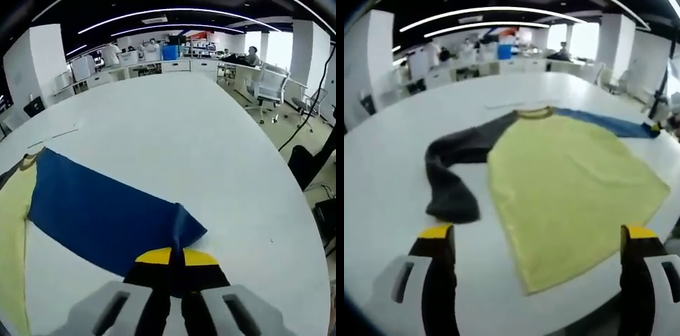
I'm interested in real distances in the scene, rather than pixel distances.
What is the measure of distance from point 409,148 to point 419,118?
204 millimetres

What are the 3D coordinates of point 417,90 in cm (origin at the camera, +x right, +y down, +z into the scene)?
(-202.0, -153.2, 231.4)

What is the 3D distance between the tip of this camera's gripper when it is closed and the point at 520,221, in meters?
0.09

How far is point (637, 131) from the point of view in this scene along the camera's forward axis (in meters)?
0.37

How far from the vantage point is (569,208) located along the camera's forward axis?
8.30 inches

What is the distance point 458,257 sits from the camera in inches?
6.73

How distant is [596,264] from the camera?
145 mm

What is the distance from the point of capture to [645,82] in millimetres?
2333

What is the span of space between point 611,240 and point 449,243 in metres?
0.21

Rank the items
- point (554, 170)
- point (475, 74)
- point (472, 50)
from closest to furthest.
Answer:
1. point (554, 170)
2. point (472, 50)
3. point (475, 74)

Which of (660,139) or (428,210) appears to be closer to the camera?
(428,210)

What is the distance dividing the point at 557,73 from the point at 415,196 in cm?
120.1

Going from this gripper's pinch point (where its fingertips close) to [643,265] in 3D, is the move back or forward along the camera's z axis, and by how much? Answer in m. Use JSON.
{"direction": "back", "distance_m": 0.081}

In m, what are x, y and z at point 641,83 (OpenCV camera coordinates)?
(3.520, -2.457, 2.472)

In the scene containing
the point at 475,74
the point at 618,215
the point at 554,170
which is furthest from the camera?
the point at 475,74

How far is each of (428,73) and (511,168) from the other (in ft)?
7.50

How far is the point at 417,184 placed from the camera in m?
0.26

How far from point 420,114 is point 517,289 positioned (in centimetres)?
64.7

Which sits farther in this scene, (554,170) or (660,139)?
(660,139)

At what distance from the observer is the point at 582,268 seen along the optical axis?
0.478 ft

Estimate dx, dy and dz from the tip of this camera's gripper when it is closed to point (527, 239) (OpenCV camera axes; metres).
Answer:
(0.000, 0.049, 0.061)

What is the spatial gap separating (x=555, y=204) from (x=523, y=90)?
1.881ft

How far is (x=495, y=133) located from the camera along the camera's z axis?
1.176 feet

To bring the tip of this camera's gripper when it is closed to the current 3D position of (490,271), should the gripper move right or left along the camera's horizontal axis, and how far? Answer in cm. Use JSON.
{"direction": "left", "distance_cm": 5.1}

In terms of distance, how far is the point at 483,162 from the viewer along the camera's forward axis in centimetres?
29.5

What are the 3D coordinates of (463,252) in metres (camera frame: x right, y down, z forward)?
(-0.072, 0.116, 0.176)
